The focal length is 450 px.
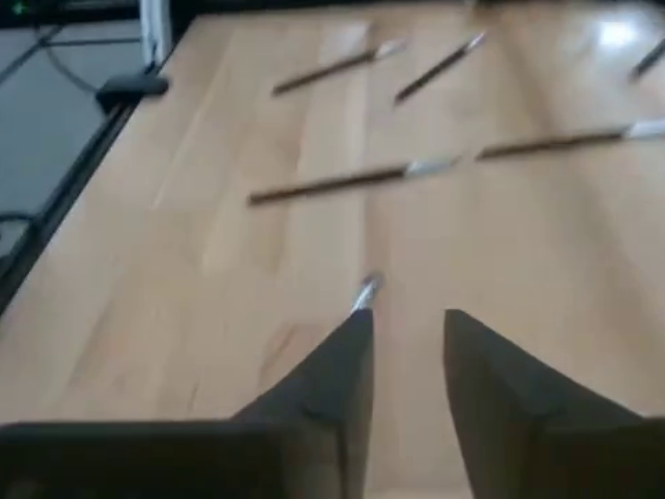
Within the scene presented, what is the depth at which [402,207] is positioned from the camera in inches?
10.80

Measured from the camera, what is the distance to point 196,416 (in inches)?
7.98

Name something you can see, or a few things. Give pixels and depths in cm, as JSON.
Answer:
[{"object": "brush", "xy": [351, 180], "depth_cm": 29.6}]

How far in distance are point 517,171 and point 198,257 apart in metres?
0.205

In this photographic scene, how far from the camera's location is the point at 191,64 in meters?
0.438

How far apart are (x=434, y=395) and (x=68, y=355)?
18.0 centimetres

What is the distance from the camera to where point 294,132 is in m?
0.342

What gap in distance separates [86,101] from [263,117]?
0.558ft

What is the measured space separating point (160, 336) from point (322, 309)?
3.25 inches

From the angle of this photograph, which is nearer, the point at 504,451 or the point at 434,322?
the point at 504,451

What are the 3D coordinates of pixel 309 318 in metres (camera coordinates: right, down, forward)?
(-0.011, 0.035, 0.229)

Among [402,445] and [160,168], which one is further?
[160,168]

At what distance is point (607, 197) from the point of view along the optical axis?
0.848ft

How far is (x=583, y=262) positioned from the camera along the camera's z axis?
230 mm

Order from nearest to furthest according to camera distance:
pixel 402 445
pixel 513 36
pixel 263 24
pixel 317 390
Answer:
1. pixel 317 390
2. pixel 402 445
3. pixel 513 36
4. pixel 263 24

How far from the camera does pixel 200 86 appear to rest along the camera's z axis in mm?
407

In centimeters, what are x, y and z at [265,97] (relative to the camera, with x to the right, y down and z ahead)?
(-5.5, -12.6, 38.1)

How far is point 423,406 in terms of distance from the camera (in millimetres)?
191
